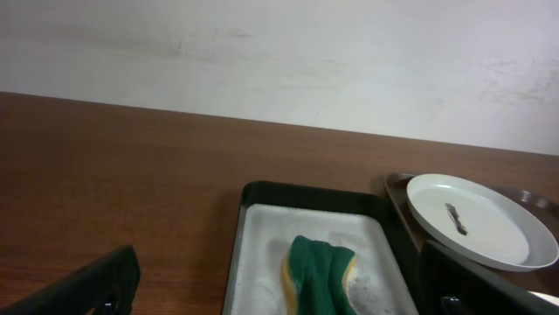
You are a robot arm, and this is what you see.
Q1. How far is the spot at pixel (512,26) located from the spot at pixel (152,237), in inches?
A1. 29.0in

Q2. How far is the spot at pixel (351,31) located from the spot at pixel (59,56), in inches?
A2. 22.1in

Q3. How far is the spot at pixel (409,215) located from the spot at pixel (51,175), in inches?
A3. 19.2in

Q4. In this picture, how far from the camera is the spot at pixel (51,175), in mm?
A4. 367mm

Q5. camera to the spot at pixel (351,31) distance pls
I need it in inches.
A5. 21.5in

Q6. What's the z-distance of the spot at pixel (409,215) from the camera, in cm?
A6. 40.6cm

